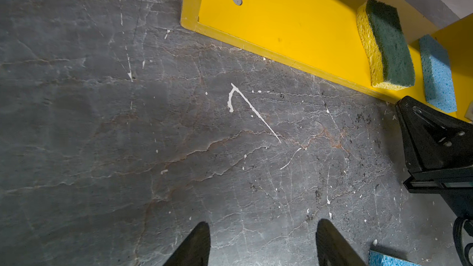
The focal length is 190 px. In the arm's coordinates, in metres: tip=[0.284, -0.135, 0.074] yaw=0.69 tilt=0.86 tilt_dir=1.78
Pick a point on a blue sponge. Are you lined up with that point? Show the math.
Blue sponge: at (440, 95)
Where the gripper would land if lowered straight down: (227, 216)
Offset right in the image ~ 0.345 m
Offset up in the image ~ 0.152 m
Image right, in the arm's axes = (cos(yaw), sin(yaw)) = (cos(0.69), sin(0.69)) = (0.771, 0.637)
Image up, in the arm's axes = (-sin(yaw), cos(yaw)) = (-0.637, 0.771)
Move = offset right * image right + offset up * image up = 0.345 * (0.771, 0.637) + 0.152 * (-0.637, 0.771) = (0.169, 0.337) m
Target = tip + move = (0.284, -0.135) + (0.169, 0.337) = (0.453, 0.202) m
Distance to move = sqrt(0.169**2 + 0.337**2) = 0.377 m
Lined up (within 0.02 m)? 0.377 >= 0.02, so no
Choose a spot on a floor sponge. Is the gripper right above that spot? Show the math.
Floor sponge: at (376, 16)
Where the gripper would land if lowered straight down: (227, 216)
Offset right in the image ~ 0.176 m
Offset up in the image ~ 0.218 m
Image right, in the arm's axes = (cos(yaw), sin(yaw)) = (cos(0.69), sin(0.69)) = (0.771, 0.637)
Image up, in the arm's axes = (-sin(yaw), cos(yaw)) = (-0.637, 0.771)
Move = offset right * image right + offset up * image up = 0.176 * (0.771, 0.637) + 0.218 * (-0.637, 0.771) = (-0.003, 0.280) m
Target = tip + move = (0.284, -0.135) + (-0.003, 0.280) = (0.281, 0.145) m
Distance to move = sqrt((-0.003)**2 + 0.280**2) = 0.280 m
Lined up (within 0.02 m)? 0.280 >= 0.02, so no
